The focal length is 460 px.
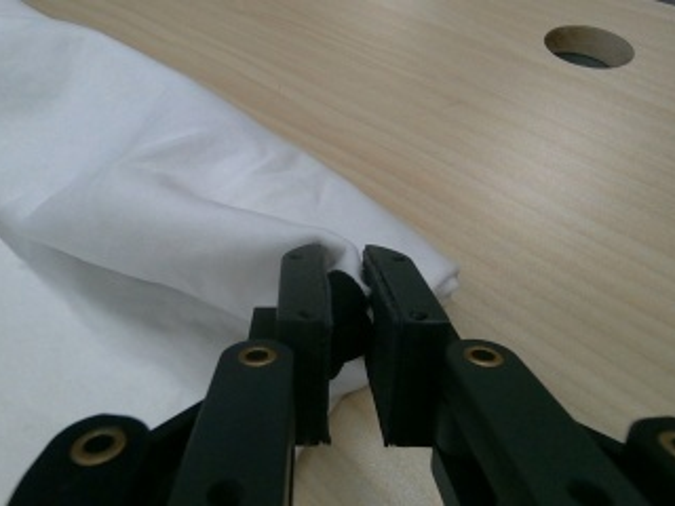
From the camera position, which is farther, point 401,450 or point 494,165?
point 494,165

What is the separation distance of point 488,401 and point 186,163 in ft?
0.47

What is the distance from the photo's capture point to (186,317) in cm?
16.3

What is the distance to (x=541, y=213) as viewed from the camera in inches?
8.00

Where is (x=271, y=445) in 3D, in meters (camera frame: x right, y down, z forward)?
(-0.008, 0.022, 0.052)

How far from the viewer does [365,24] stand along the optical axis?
0.30 metres

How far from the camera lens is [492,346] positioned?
0.250ft

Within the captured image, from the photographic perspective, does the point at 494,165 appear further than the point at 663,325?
Yes

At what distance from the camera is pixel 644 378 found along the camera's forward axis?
6.30 inches

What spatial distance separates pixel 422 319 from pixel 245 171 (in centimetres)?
11.4

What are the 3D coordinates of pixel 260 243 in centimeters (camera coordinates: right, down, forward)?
(-2.2, -0.3, 12.7)

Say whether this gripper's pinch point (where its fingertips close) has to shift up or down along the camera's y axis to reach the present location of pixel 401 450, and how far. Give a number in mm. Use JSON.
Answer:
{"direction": "down", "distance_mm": 54}

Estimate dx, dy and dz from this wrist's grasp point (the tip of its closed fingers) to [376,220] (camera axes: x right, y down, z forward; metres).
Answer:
(0.014, -0.018, 0.054)

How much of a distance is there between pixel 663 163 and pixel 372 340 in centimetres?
20.4

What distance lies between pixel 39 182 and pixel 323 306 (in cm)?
16.1

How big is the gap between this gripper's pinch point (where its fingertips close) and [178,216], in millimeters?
57

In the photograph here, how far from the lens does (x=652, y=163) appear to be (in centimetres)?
22.5

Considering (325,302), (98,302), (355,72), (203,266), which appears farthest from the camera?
(355,72)

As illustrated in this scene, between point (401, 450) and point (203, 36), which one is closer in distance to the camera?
point (401, 450)

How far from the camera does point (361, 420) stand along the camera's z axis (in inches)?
5.73

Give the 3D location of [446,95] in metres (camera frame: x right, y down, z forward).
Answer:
(0.058, -0.085, 0.254)

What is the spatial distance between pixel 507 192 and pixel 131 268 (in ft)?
0.52

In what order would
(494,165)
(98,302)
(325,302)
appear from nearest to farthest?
1. (325,302)
2. (98,302)
3. (494,165)

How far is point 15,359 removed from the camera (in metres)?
0.15

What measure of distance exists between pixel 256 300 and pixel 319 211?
0.04 meters

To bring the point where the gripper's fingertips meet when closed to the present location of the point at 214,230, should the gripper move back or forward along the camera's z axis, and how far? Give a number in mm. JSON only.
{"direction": "forward", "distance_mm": 20}

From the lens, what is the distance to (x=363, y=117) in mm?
240
